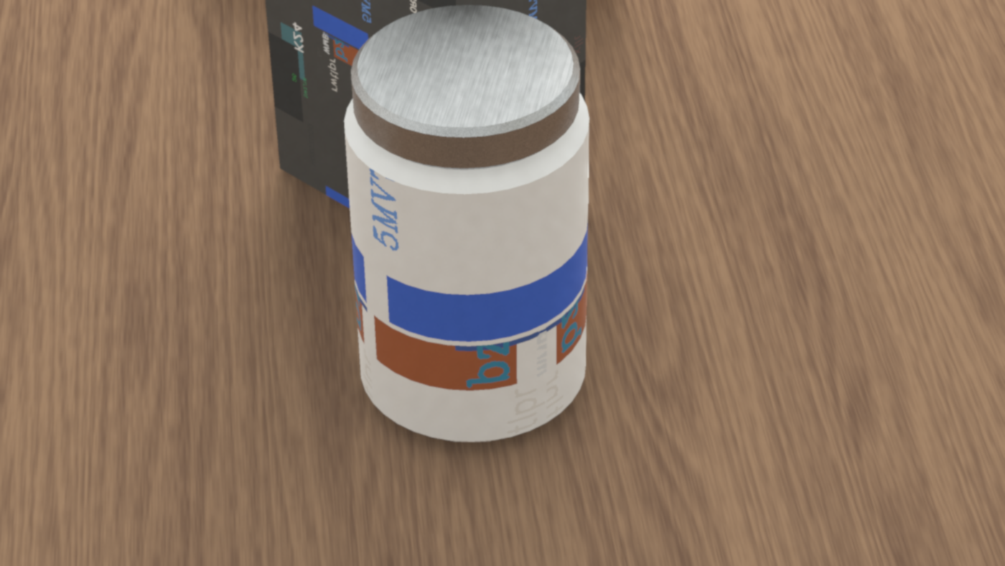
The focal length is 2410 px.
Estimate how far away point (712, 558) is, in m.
0.72
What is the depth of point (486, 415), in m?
0.75
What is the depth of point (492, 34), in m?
0.72
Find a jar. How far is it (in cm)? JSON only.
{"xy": [469, 221], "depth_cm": 70.0}
